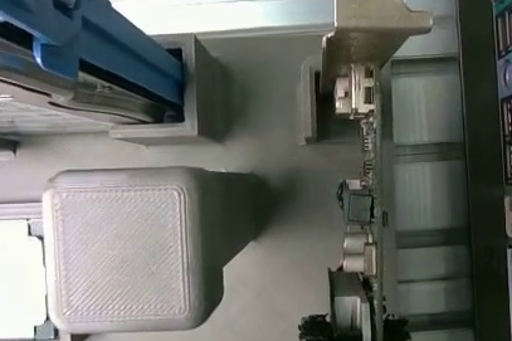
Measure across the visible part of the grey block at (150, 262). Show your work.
True span ≈ 2.8 cm
Endpoints: (147, 167), (153, 330)
Apparent span = √((153 - 147)² + (330 - 167)²) = 163 px
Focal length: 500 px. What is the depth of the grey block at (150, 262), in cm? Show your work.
Depth = focal length × true span / apparent span = 500 × 2.8 / 163 = 8.6 cm
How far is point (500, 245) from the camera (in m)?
0.214
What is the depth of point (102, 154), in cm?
22.2
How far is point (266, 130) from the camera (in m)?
0.226
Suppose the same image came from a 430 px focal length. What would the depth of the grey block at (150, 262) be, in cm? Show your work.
Depth = focal length × true span / apparent span = 430 × 2.8 / 163 = 7.4 cm
